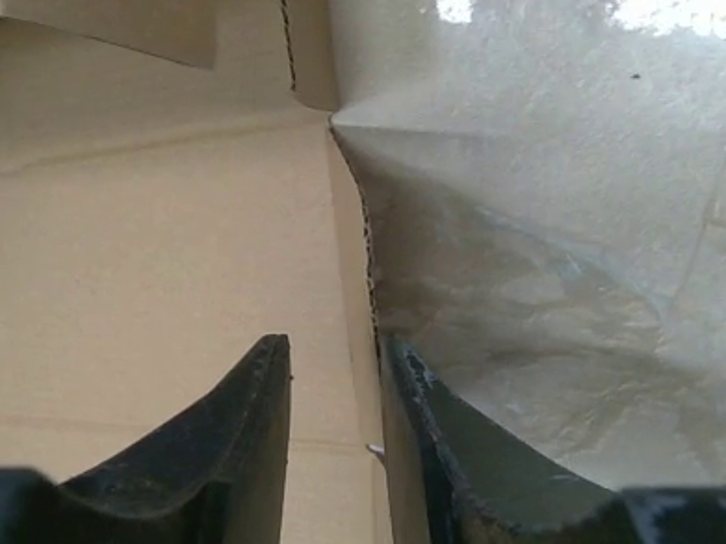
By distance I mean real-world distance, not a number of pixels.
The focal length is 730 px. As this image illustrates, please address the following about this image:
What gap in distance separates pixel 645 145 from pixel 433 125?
0.049m

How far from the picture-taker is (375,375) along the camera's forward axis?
20.0 cm

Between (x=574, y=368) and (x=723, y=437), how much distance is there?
0.115ft

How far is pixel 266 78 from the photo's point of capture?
197 mm

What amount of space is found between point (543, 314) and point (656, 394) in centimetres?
3.1

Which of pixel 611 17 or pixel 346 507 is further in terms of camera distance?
pixel 346 507

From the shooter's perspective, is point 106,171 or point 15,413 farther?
point 15,413

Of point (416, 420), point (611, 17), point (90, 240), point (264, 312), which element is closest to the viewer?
point (416, 420)

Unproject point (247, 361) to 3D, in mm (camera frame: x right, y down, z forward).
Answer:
(-20, 15, 127)

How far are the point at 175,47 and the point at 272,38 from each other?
2.75 inches

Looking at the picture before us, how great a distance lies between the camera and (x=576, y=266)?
17.3cm

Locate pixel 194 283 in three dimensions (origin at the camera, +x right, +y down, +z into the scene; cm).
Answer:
(-5.1, 0.3, 21.9)

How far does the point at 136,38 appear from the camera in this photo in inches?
4.76

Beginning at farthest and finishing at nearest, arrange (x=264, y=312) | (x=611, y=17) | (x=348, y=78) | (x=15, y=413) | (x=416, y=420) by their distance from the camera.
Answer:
(x=15, y=413)
(x=264, y=312)
(x=348, y=78)
(x=611, y=17)
(x=416, y=420)

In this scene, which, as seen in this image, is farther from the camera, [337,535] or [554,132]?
[337,535]

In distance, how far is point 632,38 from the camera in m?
0.159

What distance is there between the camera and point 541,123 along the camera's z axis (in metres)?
0.171

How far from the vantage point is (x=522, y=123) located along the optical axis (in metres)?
0.172

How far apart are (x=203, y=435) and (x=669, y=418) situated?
121 mm

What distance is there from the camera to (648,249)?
166 millimetres

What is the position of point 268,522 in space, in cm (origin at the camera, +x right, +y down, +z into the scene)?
(-1.5, 4.0, 11.6)

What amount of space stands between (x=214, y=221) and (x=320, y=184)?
0.037 m

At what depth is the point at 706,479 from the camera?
0.556ft
